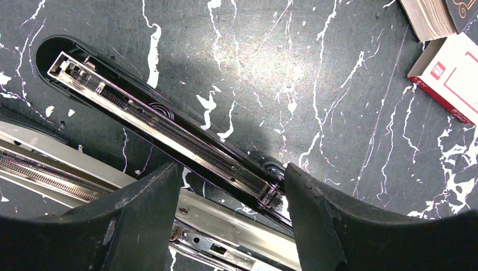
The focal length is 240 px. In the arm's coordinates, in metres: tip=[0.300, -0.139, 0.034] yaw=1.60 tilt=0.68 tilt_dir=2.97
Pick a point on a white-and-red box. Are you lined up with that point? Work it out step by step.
White-and-red box: pixel (443, 73)
Where the gripper would land if it went straight down: (230, 166)
Error right in the picture ≈ 0.149 m
Error up in the picture ≈ 0.058 m
Picture right, in the arm's axes = (cos(yaw), sin(yaw)) = (cos(1.60), sin(1.60)) = (-0.029, 1.000)
Picture up, in the arm's axes = (-sin(yaw), cos(yaw)) = (-1.000, -0.029)
Move = error right × picture right + error up × picture up = 0.149 × (-0.029, 1.000) + 0.058 × (-1.000, -0.029) = (-0.062, 0.147) m
Target = tip + move = (0.300, -0.139) + (-0.062, 0.147) = (0.238, 0.008) m
Length of the move = √((-0.062)² + 0.147²) = 0.160 m
Lined up (within 0.02 m)? 0.160 ≥ 0.02, so no
